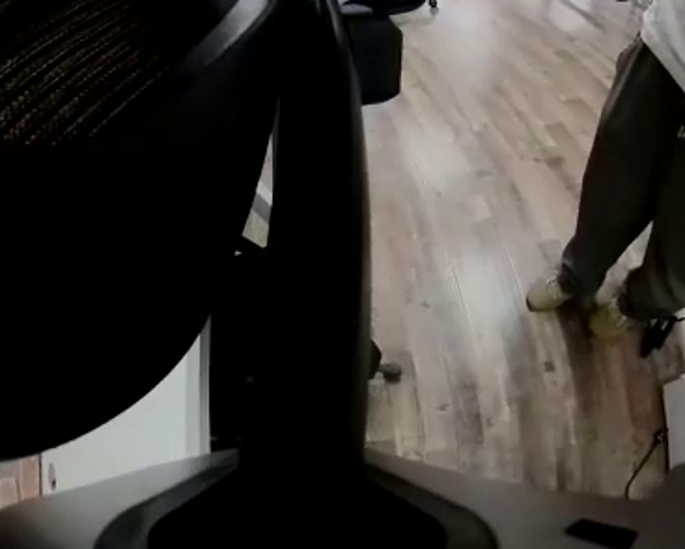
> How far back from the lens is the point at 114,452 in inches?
15 inches
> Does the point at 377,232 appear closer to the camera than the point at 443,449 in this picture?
no
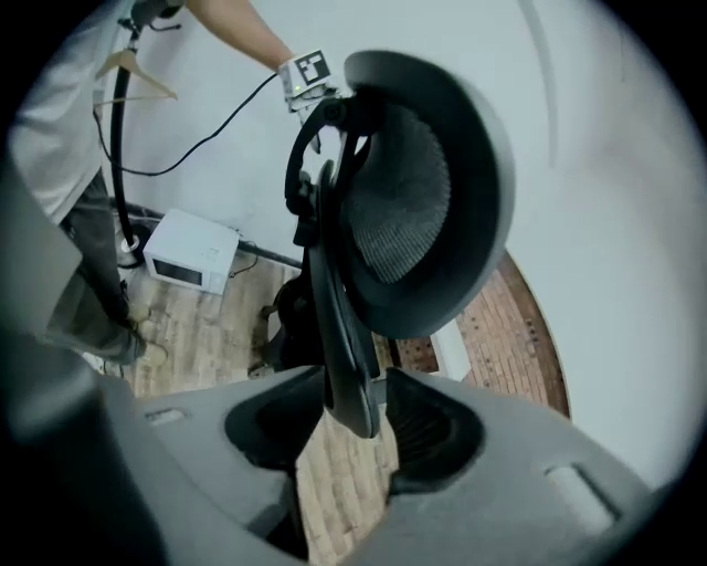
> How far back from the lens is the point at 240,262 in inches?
43 inches
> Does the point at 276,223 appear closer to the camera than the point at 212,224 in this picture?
no
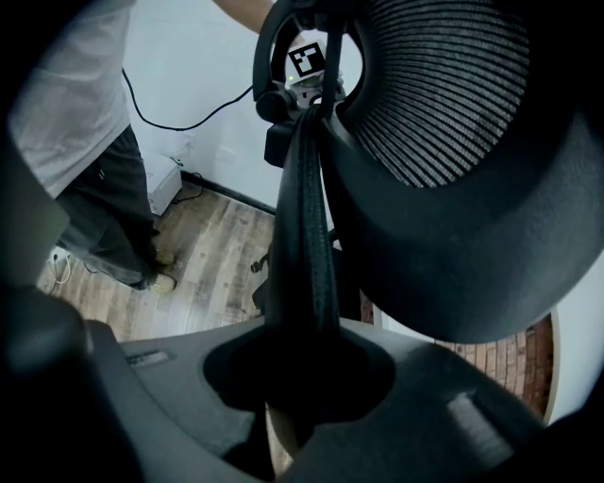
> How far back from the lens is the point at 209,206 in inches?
41 inches
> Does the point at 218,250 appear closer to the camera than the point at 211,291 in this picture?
no
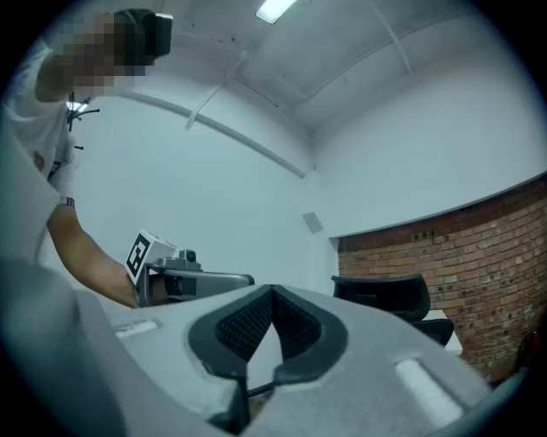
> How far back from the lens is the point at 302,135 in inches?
72 inches
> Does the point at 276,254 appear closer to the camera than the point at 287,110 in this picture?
yes
